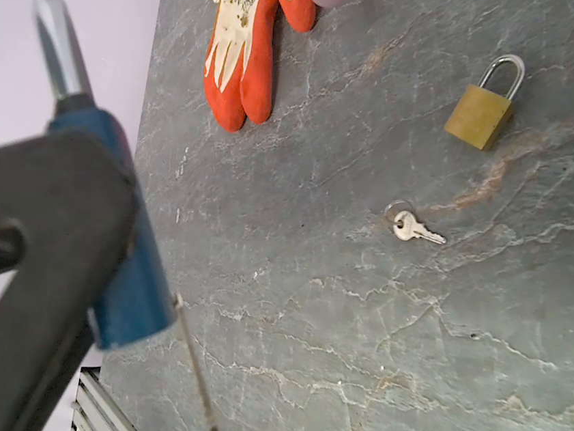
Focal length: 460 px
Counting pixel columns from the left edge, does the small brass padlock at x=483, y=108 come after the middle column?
Yes
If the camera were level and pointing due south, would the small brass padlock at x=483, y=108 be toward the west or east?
West
